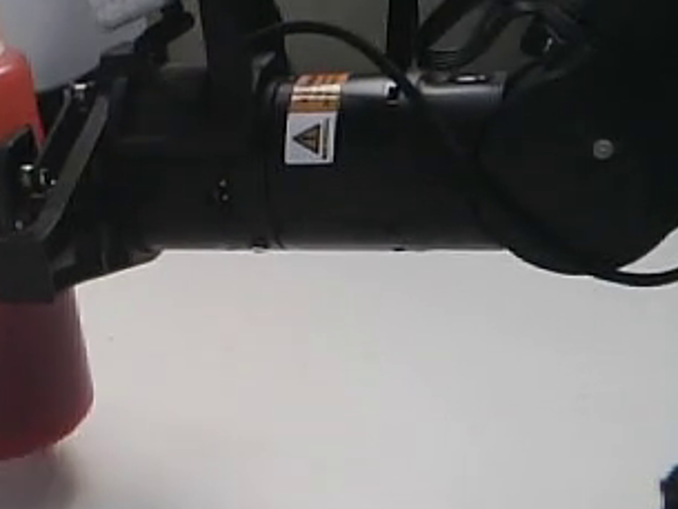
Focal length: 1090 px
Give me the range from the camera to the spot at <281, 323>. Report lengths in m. That's 0.546 meters.
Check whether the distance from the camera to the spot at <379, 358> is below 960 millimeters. yes
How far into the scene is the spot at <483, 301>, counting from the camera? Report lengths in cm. Roughly 57.3 centimeters from the viewpoint.
